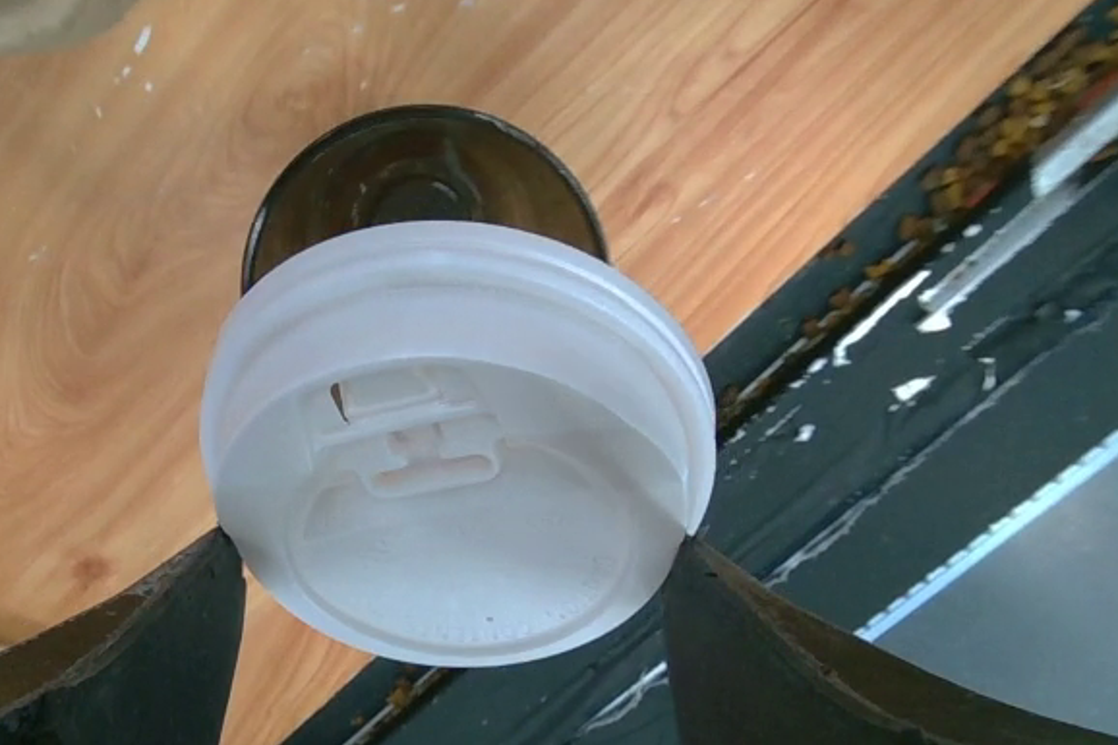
The physical width of the white sip lid seen at (457, 420) comes out to 0.079 m.
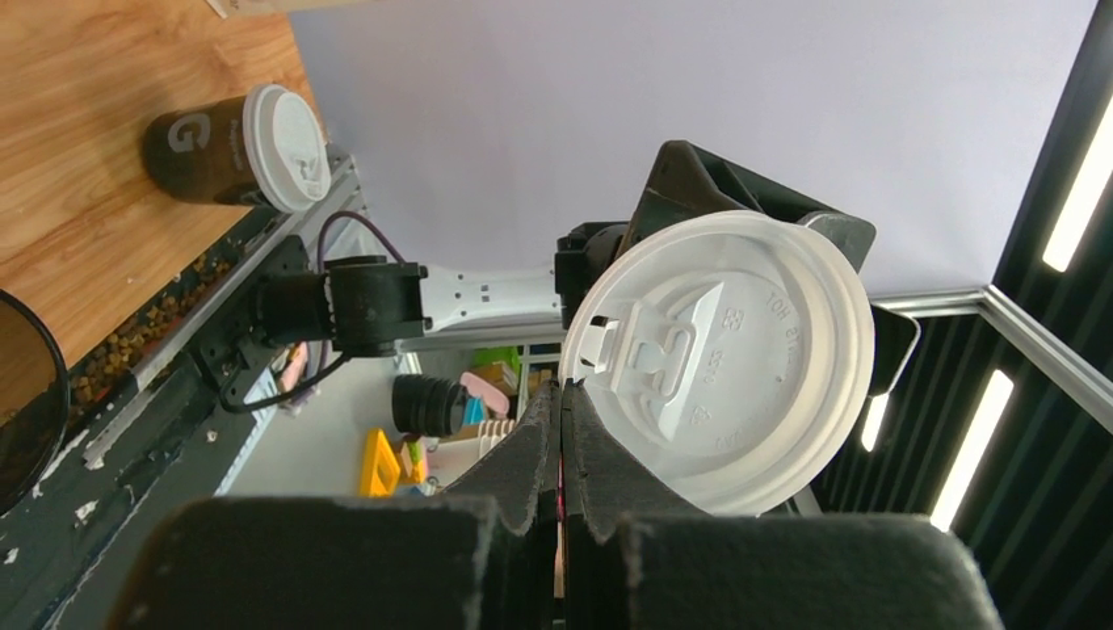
The physical width of the cup seen at (234, 151) comes out to 0.070 m.
